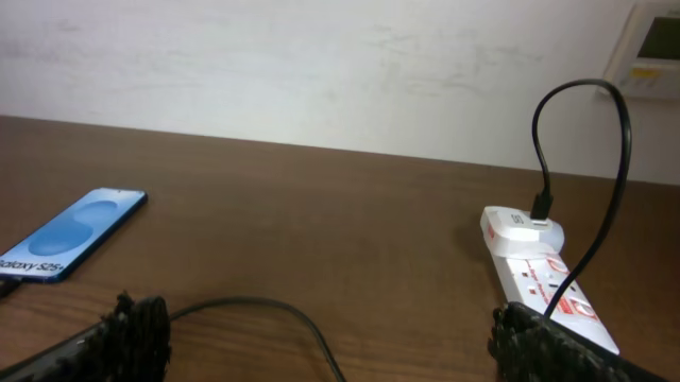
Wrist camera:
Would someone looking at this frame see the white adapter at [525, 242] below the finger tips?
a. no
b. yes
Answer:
a
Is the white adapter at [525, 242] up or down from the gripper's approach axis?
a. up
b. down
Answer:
b
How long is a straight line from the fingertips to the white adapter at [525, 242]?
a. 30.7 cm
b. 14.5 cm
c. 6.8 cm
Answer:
a
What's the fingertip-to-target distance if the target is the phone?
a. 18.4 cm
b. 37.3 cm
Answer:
b
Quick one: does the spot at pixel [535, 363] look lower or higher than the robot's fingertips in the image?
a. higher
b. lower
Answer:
b
